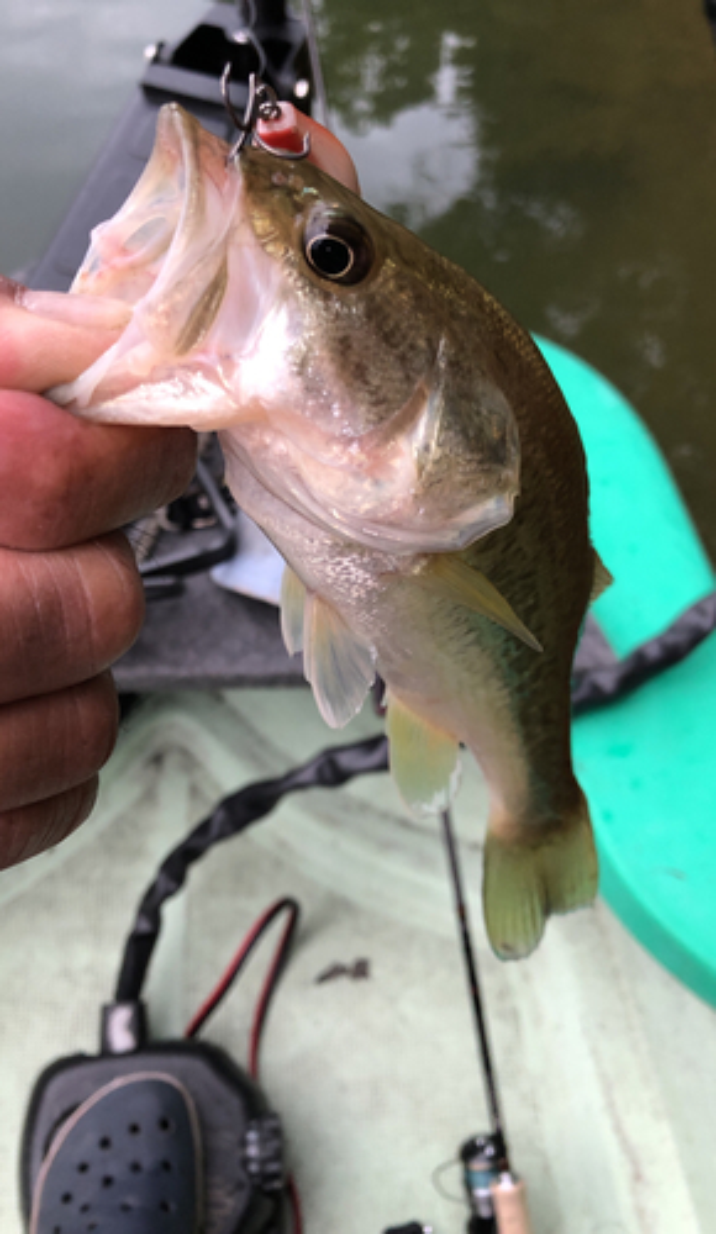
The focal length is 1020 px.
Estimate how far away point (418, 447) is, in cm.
22.8
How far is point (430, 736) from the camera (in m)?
0.312
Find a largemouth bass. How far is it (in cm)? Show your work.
Location: (374, 477)
Endpoints: (174, 107), (596, 884)
Apparent size = √((596 − 174)² + (884 − 107)²) = 884 px
True size ≈ 20.0 cm
Distance = focal length × true size / apparent size = 1020 × 20.0 / 884 = 23.1 cm
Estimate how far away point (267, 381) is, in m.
0.211
